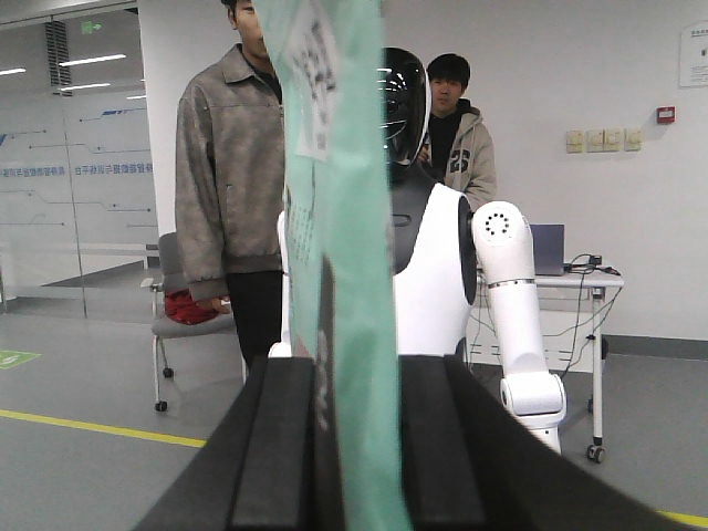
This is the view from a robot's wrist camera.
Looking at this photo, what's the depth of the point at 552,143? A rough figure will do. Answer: around 3.5 meters
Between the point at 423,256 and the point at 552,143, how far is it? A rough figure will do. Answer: around 2.8 meters
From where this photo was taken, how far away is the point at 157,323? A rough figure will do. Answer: around 3.0 meters
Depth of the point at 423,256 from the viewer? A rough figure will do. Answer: around 1.0 meters
